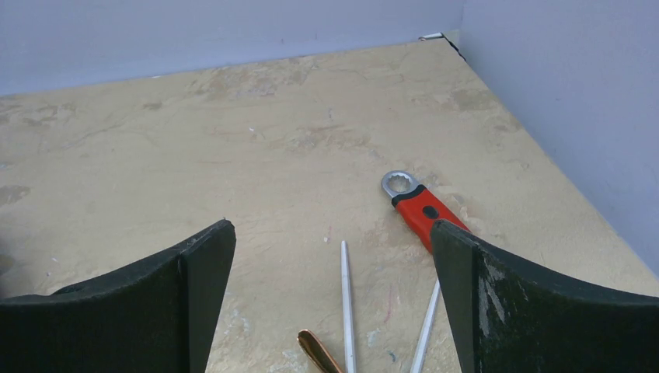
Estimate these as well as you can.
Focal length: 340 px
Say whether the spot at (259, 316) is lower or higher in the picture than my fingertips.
lower

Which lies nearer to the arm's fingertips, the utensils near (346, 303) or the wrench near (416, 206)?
utensils

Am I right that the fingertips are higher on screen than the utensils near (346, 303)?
yes

